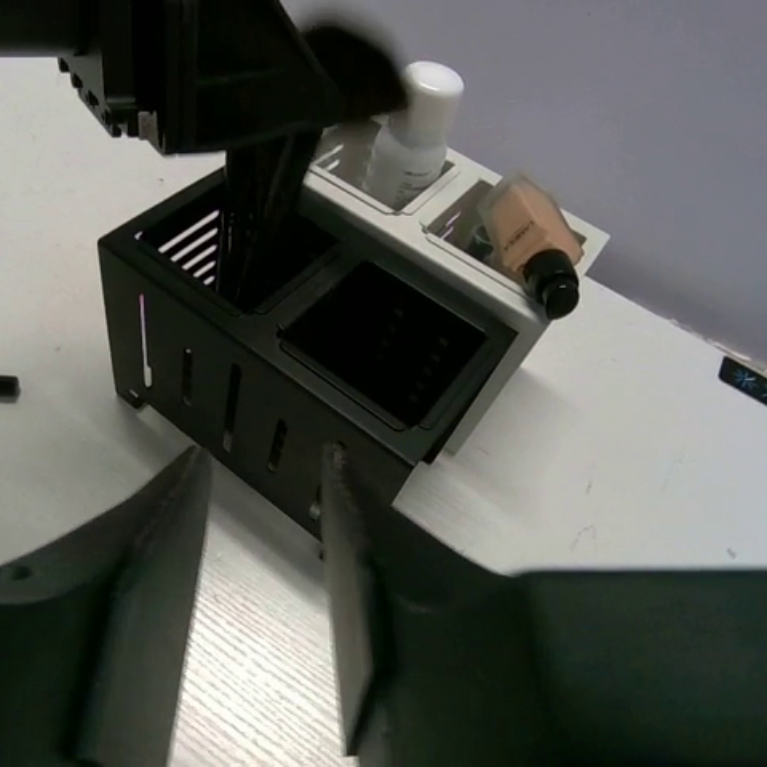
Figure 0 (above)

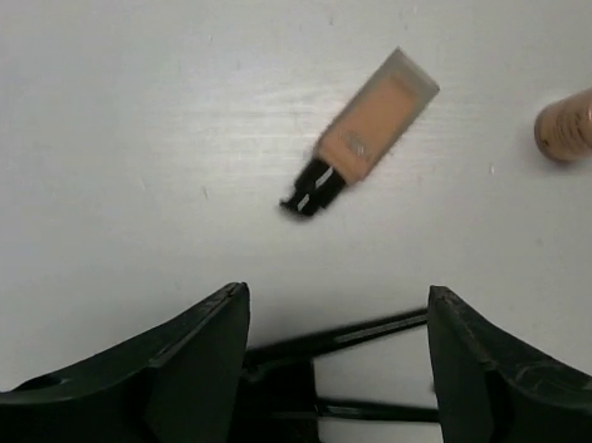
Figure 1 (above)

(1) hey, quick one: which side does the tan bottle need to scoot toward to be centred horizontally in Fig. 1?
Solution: left
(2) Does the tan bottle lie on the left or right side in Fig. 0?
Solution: right
